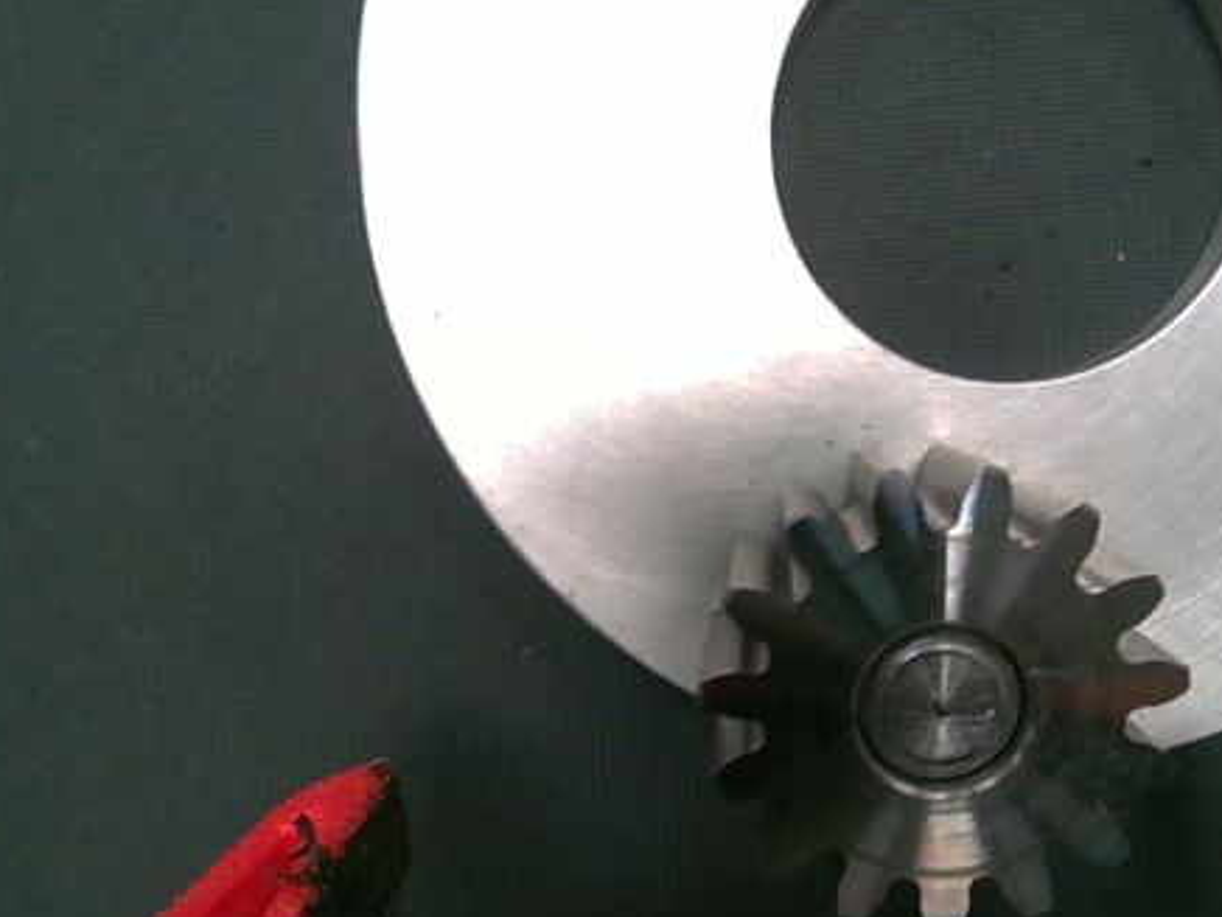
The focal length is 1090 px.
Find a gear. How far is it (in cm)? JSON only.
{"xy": [923, 691], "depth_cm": 9.3}
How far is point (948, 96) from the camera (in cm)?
11.8
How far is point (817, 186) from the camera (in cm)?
12.0
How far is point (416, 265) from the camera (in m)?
0.116
